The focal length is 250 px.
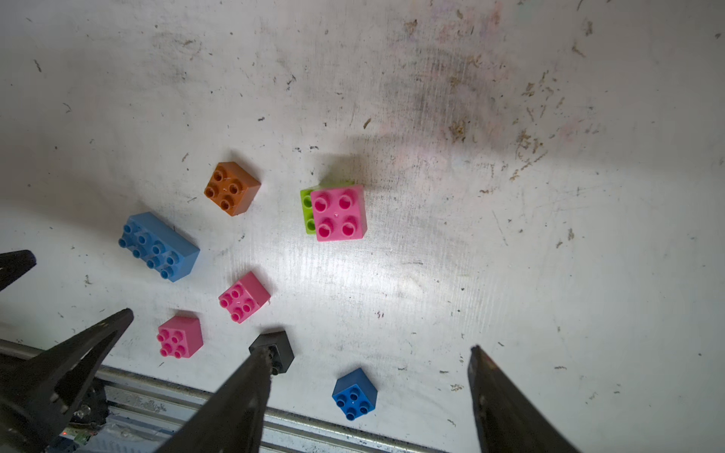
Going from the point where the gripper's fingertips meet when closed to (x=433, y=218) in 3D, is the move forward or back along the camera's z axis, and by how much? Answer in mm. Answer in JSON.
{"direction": "forward", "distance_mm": 120}

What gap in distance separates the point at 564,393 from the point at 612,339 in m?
0.06

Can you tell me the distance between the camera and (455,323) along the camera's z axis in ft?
0.76

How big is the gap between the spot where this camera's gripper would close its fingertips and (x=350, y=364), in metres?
0.18

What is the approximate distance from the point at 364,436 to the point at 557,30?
15.03 inches

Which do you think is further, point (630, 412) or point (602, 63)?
point (630, 412)

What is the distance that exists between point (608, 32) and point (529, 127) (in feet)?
0.24

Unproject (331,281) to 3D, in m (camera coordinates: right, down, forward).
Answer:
(-0.036, 0.053, 0.240)

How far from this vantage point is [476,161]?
0.660ft

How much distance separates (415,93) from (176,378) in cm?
37.9

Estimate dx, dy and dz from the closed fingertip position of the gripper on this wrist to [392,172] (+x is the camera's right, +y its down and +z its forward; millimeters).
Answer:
(19, -88, 117)

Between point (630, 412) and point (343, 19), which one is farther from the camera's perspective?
point (630, 412)

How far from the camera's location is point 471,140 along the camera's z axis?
198 millimetres

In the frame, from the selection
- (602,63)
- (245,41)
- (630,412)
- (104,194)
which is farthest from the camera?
(104,194)

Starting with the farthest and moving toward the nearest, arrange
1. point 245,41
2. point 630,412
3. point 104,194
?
point 104,194, point 630,412, point 245,41

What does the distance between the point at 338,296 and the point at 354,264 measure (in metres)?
0.04

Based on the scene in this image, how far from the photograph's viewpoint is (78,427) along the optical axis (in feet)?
1.06

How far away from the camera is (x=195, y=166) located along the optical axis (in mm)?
234

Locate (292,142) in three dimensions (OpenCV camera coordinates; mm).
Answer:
(-66, -64, 218)

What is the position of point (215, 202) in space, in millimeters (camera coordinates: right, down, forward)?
(-134, -15, 219)

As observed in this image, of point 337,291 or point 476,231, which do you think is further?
point 337,291

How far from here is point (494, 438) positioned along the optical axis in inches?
3.18

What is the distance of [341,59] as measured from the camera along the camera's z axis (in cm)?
19.9

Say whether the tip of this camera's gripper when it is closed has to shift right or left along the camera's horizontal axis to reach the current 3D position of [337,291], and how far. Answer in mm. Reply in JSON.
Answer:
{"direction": "left", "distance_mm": 31}

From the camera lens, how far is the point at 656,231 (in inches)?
7.63

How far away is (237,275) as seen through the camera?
254 millimetres

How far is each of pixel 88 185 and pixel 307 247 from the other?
0.23 metres
